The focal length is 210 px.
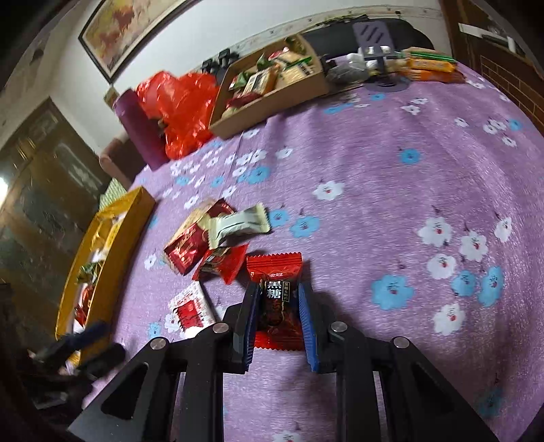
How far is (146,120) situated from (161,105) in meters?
0.077

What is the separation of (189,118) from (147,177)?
19.8 centimetres

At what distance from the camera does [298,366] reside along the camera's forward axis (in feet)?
0.356

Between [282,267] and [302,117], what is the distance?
22.6cm

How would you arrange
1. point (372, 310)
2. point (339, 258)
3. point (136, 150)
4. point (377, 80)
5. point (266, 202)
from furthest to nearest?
point (136, 150) > point (377, 80) > point (266, 202) > point (339, 258) > point (372, 310)

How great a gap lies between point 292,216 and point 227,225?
58mm

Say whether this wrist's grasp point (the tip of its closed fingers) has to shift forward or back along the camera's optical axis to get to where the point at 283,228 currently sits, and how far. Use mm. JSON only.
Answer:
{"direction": "forward", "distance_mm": 45}

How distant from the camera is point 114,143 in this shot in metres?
0.998

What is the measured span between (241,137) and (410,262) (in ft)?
0.952

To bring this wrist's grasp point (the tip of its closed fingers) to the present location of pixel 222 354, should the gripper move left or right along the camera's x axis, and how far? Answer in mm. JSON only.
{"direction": "left", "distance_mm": 22}

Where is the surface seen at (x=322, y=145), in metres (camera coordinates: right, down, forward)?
(0.050, -0.099, 0.216)

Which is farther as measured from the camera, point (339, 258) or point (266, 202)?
point (266, 202)

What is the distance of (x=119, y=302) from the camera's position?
0.221m

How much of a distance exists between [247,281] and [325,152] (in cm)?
15.2

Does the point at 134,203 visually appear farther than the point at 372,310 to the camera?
Yes

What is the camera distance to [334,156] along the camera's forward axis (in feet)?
0.650

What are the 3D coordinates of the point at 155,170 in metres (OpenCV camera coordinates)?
(-0.298, -0.154, 0.435)

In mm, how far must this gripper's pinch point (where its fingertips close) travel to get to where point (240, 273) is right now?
49

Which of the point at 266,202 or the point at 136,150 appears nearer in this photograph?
the point at 266,202

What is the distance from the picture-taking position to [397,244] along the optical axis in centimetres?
12.4

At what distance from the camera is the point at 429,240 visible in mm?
114

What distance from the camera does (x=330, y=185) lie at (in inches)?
7.03

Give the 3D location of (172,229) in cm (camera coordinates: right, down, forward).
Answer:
(-13.8, -0.6, 25.2)

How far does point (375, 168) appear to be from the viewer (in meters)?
0.167

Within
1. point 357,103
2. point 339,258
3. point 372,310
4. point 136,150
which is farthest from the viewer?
point 136,150

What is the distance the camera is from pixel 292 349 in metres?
0.109

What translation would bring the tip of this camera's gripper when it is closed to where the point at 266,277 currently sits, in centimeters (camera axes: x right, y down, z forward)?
(-0.8, -0.8, 0.4)
